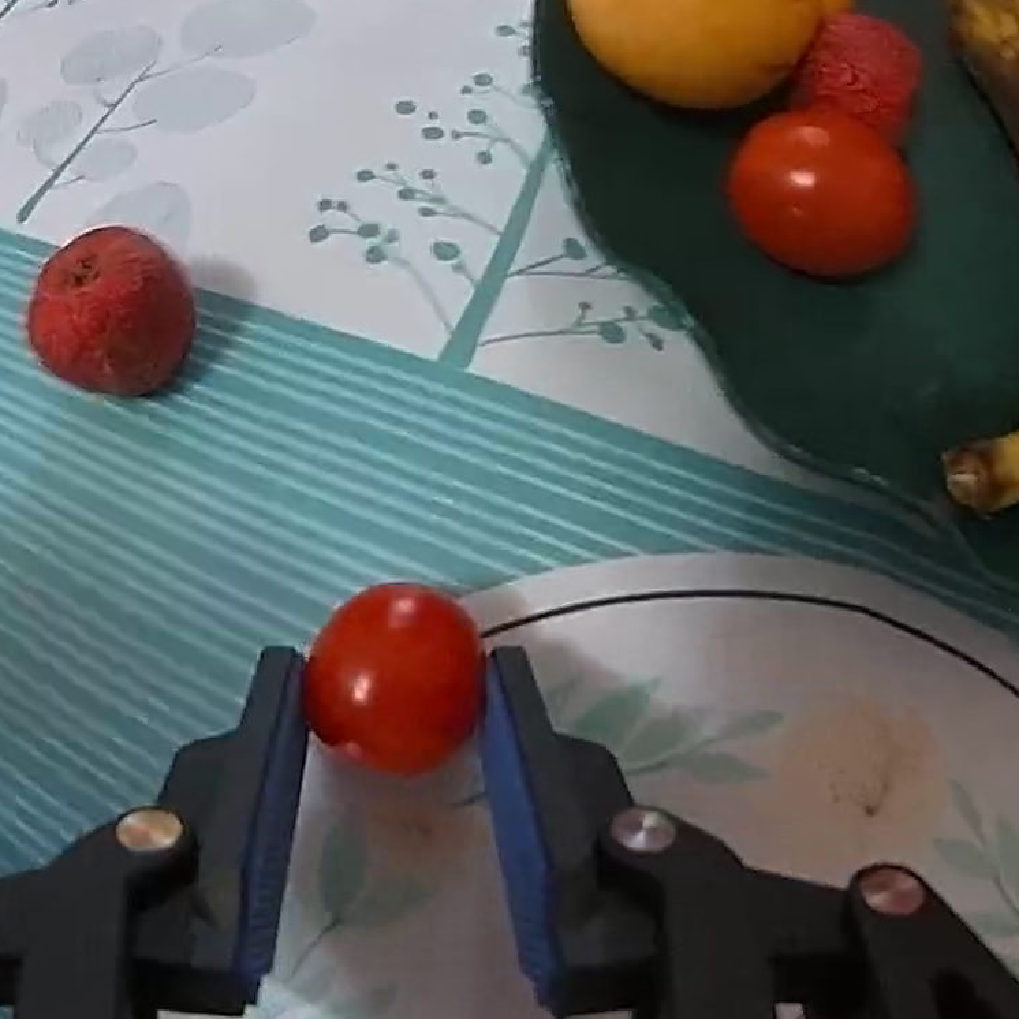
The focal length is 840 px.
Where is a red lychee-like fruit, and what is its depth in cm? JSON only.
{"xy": [109, 310], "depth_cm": 14.6}
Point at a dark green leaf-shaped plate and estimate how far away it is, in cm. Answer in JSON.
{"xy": [661, 277], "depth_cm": 12.7}
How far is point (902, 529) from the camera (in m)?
0.127
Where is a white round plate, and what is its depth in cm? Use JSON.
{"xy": [865, 784], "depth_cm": 11.0}
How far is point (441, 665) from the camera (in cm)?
11.1
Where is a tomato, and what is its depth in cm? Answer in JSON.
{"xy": [820, 191], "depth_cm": 13.0}
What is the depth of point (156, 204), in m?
0.193
